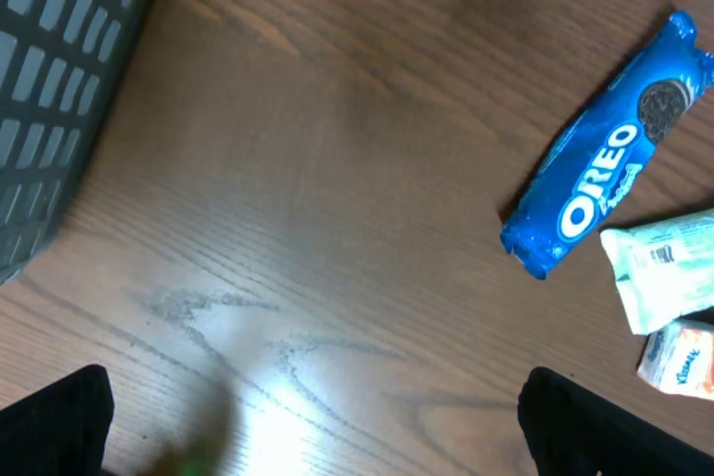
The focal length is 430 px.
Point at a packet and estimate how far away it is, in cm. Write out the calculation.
Position in the image: (669, 255)
Edges: (666, 221), (684, 313)
Size in pixels = √((684 − 666)² + (313 − 221)²) = 94 px
True size ≈ 7.2 cm
Depth = focal length × true size / size in pixels = 430 × 7.2 / 94 = 32.9 cm
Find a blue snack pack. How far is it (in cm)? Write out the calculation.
Position in the image: (598, 156)
Edges: (579, 118), (640, 170)
Size in pixels = √((640 − 579)² + (170 − 118)²) = 80 px
True size ≈ 5.4 cm
Depth = focal length × true size / size in pixels = 430 × 5.4 / 80 = 29.0 cm
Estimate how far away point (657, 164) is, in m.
0.33
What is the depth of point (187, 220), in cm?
33.1
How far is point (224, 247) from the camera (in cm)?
33.4
